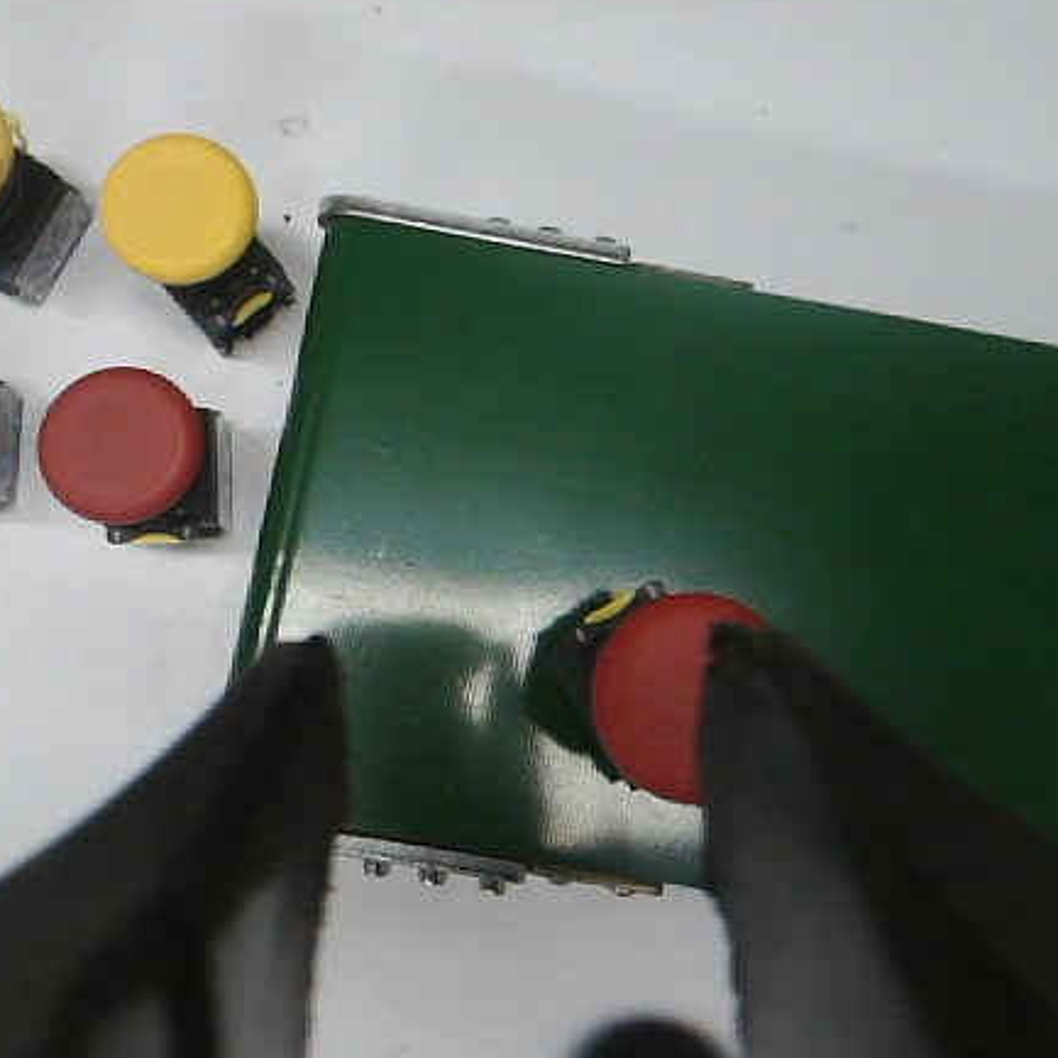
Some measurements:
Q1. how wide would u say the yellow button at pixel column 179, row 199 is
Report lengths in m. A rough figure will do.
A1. roughly 0.04 m

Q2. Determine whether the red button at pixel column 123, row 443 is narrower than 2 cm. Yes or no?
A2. No

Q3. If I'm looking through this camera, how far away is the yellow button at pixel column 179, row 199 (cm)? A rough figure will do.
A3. 30 cm or so.

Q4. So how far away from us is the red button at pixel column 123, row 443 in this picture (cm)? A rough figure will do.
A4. 29 cm, roughly.

